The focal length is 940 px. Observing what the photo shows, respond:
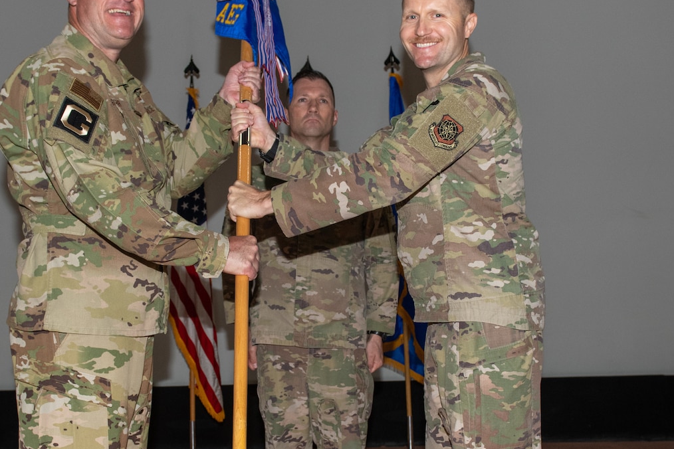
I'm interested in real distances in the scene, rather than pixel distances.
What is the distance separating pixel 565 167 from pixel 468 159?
13.7 ft

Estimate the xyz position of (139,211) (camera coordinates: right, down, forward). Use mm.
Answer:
(-454, -29, 2152)

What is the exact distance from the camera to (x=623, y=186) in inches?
248

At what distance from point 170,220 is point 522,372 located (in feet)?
2.95

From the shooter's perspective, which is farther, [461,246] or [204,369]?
[204,369]

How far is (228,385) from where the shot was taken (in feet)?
19.8

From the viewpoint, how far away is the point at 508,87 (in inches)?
91.1

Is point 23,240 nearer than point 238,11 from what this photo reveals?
Yes

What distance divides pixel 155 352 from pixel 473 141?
398 centimetres

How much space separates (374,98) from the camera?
6178 mm

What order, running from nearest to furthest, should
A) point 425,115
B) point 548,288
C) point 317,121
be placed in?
point 425,115, point 317,121, point 548,288

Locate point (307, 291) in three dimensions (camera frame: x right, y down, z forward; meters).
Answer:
(-0.10, 0.22, 3.09)

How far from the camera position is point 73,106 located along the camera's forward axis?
2.16 meters

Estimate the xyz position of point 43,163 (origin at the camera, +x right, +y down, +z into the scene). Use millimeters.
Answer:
(-686, -141, 2187)

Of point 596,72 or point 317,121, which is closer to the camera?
point 317,121

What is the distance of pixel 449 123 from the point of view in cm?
219

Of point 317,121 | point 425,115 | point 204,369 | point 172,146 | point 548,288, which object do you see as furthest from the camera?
point 548,288

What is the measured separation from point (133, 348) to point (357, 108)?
414cm

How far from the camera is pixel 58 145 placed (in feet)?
7.04

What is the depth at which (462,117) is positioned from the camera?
2203 mm

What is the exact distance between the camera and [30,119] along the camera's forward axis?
7.17 feet

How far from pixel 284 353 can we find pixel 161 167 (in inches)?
36.7

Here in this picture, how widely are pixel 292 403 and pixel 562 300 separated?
3.49 m
